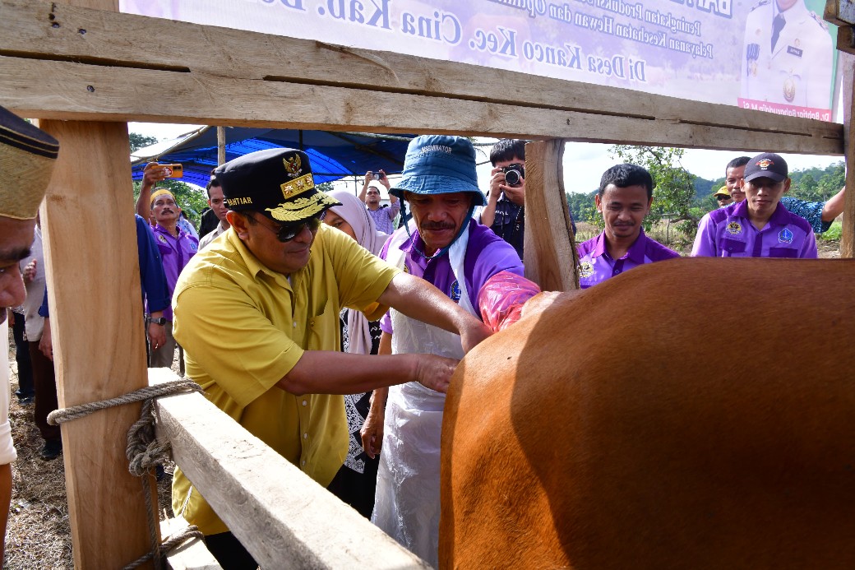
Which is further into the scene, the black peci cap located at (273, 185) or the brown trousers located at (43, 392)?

the brown trousers

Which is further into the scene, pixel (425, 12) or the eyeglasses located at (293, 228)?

the eyeglasses located at (293, 228)

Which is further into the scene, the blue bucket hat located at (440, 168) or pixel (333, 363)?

the blue bucket hat located at (440, 168)

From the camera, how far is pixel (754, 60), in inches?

around 71.3 in

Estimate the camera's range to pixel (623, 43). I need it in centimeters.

around 153.5 cm

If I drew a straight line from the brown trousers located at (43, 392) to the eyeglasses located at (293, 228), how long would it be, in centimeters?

around 279.6 cm

